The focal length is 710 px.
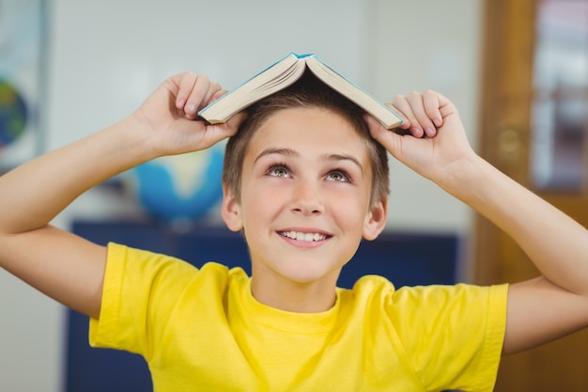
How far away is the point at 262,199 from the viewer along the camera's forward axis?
42.5 inches

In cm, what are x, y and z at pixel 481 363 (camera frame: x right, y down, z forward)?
(29, 26, 110)

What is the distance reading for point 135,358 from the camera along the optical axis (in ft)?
8.39

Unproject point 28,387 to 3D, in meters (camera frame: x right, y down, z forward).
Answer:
(-1.06, 0.76, 2.85)

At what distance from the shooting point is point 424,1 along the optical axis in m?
3.21

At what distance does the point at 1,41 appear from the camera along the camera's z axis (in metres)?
2.83

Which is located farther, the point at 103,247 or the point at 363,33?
the point at 363,33

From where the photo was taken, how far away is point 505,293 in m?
1.10

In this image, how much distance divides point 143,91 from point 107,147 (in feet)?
6.27

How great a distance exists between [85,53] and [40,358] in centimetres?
124

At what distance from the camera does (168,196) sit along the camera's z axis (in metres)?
2.61

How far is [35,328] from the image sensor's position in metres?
2.86

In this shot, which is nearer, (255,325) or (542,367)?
(255,325)

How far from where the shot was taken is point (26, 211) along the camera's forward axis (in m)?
1.09

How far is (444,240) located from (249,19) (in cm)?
125

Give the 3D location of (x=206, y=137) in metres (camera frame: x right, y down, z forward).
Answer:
(-0.14, -0.09, 1.10)

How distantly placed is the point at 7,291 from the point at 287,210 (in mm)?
2125

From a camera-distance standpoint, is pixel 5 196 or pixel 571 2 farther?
pixel 571 2

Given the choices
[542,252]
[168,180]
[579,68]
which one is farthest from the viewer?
[579,68]

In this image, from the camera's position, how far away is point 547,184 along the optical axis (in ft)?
10.1

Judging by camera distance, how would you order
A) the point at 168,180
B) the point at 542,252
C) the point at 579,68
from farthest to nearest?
1. the point at 579,68
2. the point at 168,180
3. the point at 542,252

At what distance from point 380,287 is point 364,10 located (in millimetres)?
2179

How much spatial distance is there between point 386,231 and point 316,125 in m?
1.65
